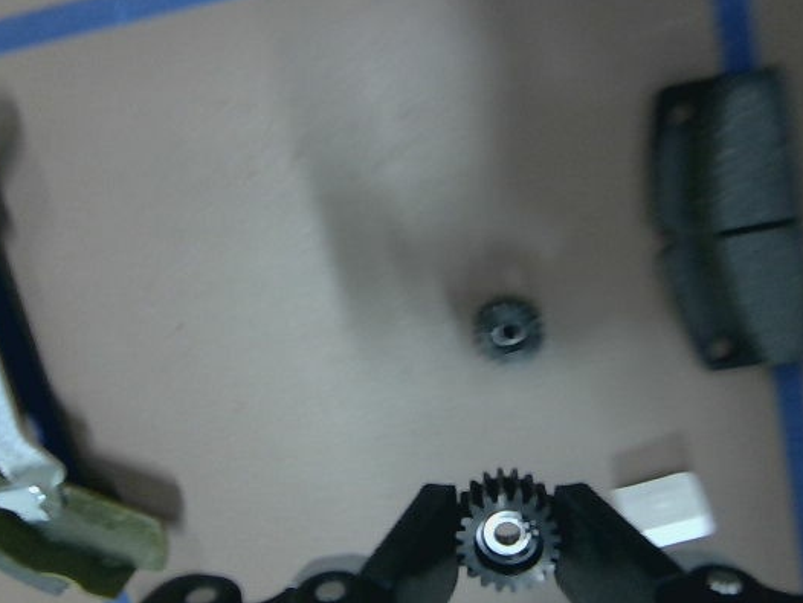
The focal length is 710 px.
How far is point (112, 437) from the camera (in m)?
0.250
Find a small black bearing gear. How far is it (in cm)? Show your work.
Position in the image: (507, 536)
Edges: (461, 525), (558, 535)
Size in the image = √((558 − 461)² + (535 − 525)²) = 98 px
True size ≈ 1.9 cm
Distance = focal length × true size / size in the image = 710 × 1.9 / 98 = 13.8 cm
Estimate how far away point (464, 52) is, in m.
0.213
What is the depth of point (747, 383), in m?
0.234
